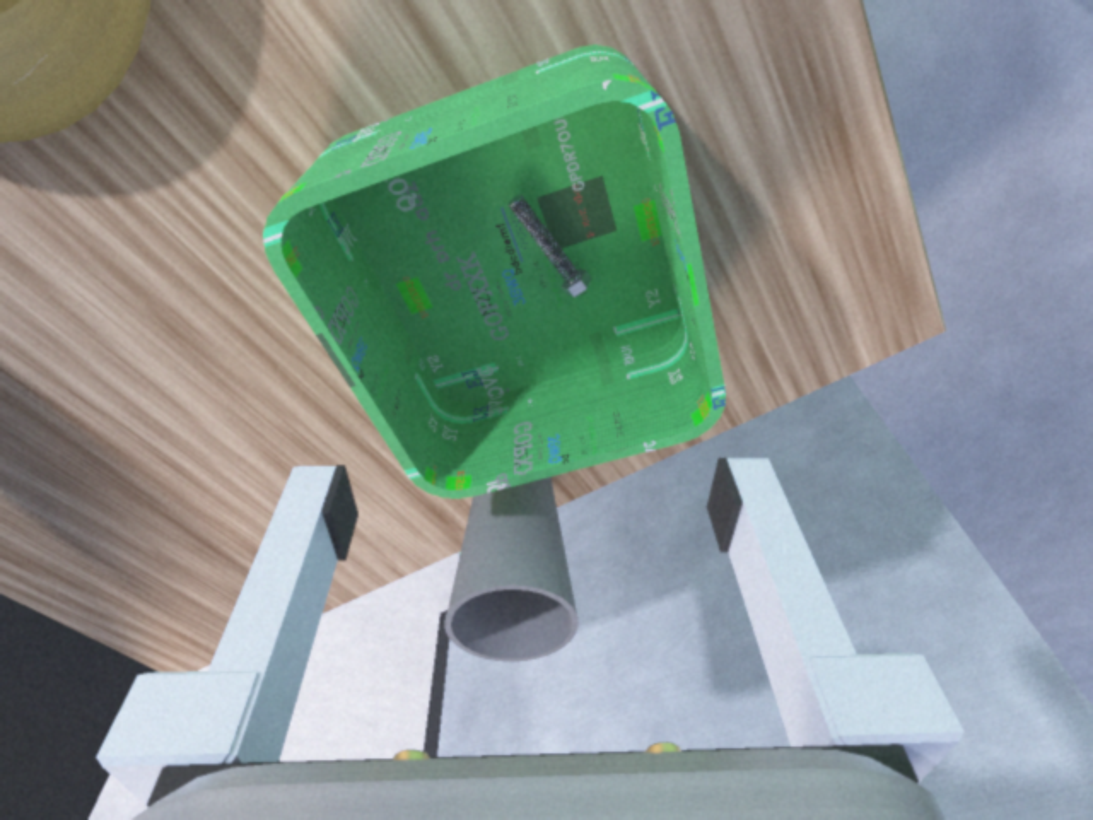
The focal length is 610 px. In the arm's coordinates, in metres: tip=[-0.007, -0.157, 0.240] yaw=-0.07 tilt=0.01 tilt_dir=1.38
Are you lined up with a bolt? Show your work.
Bolt: at (550, 248)
Spot straight below the gripper: (528, 227)
Gap right in the image: about 0.010 m
Gap up in the image: about -0.006 m
Image right, in the arm's axes = (cos(yaw), sin(yaw)) = (cos(-0.07), sin(-0.07)) = (0.998, -0.070)
Image up, in the arm's axes = (-sin(yaw), cos(yaw)) = (0.070, 0.998)
Move = gap right * image right + gap up * image up = 0.010 * (0.998, -0.070) + (-0.006) * (0.070, 0.998) = (0.010, -0.007) m
New position = tip + move = (-0.007, -0.157) + (0.010, -0.007) = (0.003, -0.164) m
Distance to move = sqrt(0.010^2 + (-0.007)^2) = 0.012 m
Lined up (within 0.02 m)? 0.012 < 0.02, so yes
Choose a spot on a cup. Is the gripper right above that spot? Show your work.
Cup: at (513, 559)
Spot straight below the gripper: (528, 227)
Gap right in the image: about -0.010 m
Gap up in the image: about -0.132 m
Image right, in the arm's axes = (cos(yaw), sin(yaw)) = (cos(-0.07), sin(-0.07)) = (0.998, -0.070)
Image up, in the arm's axes = (-sin(yaw), cos(yaw)) = (0.070, 0.998)
Move = gap right * image right + gap up * image up = -0.010 * (0.998, -0.070) + (-0.132) * (0.070, 0.998) = (-0.019, -0.131) m
New position = tip + move = (-0.007, -0.157) + (-0.019, -0.131) = (-0.026, -0.288) m
Distance to move = sqrt((-0.019)^2 + (-0.131)^2) = 0.132 m
Lined up (within 0.02 m)? 0.132 >= 0.02, so no
